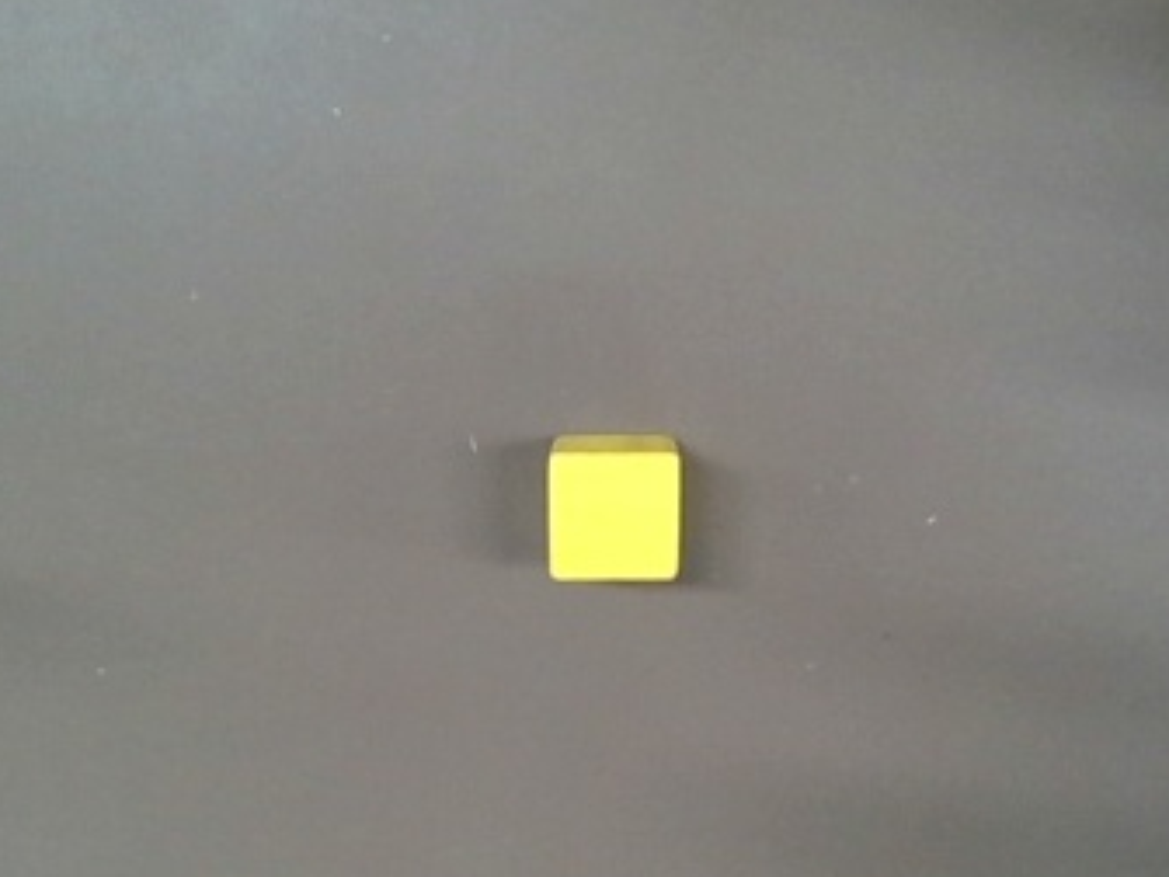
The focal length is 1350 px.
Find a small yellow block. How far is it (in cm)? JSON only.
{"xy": [614, 509], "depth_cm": 51.5}
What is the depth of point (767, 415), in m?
0.551
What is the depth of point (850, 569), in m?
0.563
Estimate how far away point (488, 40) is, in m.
0.523
